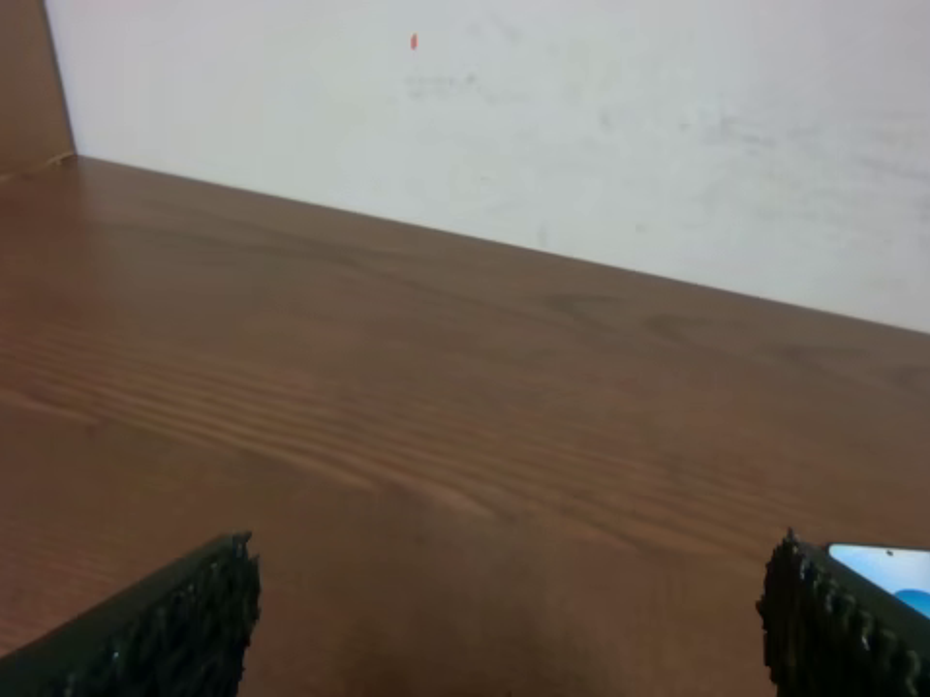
**Determine the axial distance between the fingertips and the phone. Give it in centimetres.**
Roughly 17 centimeters ahead of the tips.

**left or right of the gripper, the phone?**
Right, judging by the image.

**Q: Based on the wrist camera image, which vertical direction must the end effector shift to point directly at the phone?**
Looks like down.

